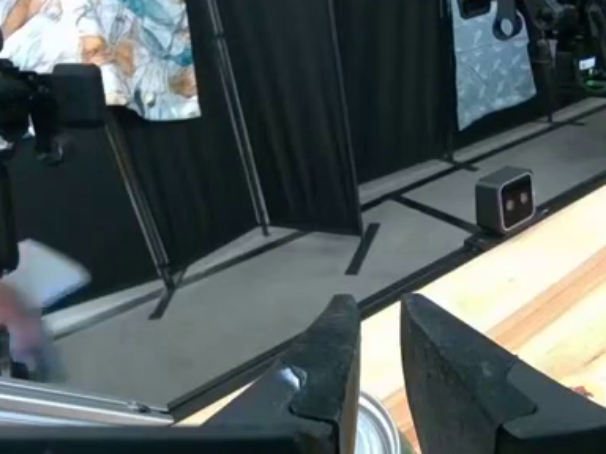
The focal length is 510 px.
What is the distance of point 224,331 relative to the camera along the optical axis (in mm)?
1874

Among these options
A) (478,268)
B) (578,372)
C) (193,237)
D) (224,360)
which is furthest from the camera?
(193,237)

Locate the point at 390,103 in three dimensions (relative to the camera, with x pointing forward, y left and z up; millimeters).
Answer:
(2633, -457, 641)

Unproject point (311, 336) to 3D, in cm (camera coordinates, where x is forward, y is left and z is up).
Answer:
(8.2, -0.2, -1.8)

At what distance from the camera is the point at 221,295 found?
2107 millimetres

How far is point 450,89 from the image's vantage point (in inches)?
111.11

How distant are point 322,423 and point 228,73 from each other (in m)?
2.22

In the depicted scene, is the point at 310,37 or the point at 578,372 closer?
the point at 578,372

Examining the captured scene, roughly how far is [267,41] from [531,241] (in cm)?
180.5

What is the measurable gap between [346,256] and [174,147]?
0.84 metres

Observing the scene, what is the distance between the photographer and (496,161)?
2886 millimetres

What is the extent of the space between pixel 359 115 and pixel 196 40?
2.883ft

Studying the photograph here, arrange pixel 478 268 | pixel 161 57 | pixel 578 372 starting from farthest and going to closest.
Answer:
pixel 161 57, pixel 478 268, pixel 578 372

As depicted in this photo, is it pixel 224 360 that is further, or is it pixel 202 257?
pixel 202 257

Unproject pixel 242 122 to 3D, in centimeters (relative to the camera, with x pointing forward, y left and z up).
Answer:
(225.3, 25.8, 45.4)

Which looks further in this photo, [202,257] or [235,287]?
[202,257]

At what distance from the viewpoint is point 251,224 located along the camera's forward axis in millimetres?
2449

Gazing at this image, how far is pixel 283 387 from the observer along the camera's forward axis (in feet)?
0.21

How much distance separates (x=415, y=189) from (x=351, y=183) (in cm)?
66.9

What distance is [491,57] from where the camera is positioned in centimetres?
291.7

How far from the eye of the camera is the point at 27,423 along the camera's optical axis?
0.28m

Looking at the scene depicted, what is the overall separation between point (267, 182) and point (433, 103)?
1.09 metres

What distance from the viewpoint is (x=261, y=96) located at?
85.13 inches
